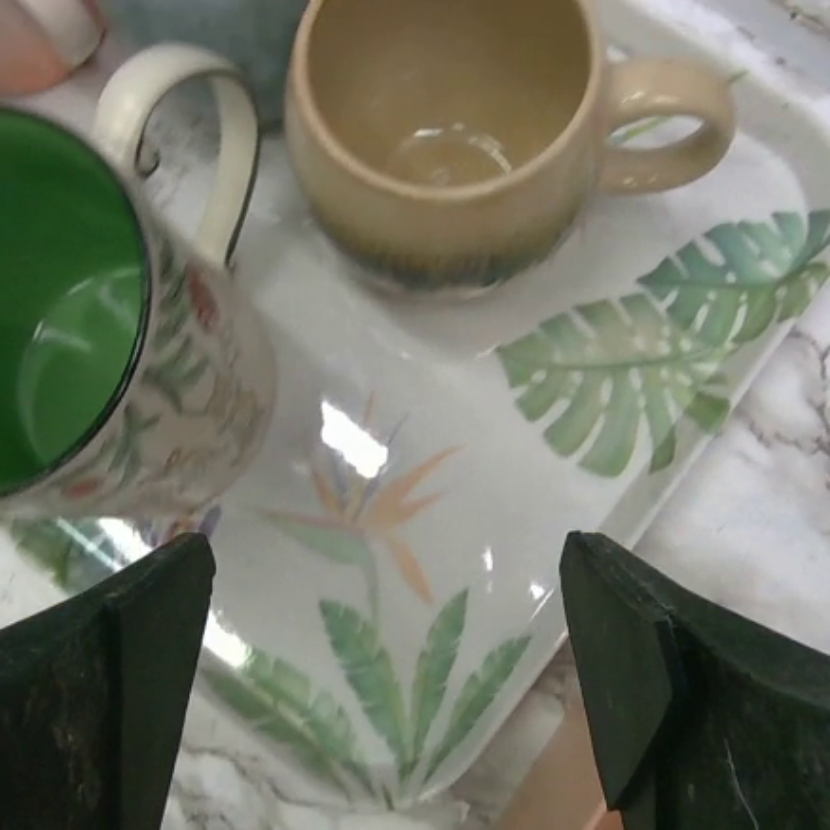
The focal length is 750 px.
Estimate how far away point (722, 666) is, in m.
0.080
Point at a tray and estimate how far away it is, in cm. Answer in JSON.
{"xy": [444, 440], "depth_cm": 28.0}
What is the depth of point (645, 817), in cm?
10.0
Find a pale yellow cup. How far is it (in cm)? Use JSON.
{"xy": [451, 120], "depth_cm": 26.4}
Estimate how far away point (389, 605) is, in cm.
27.5
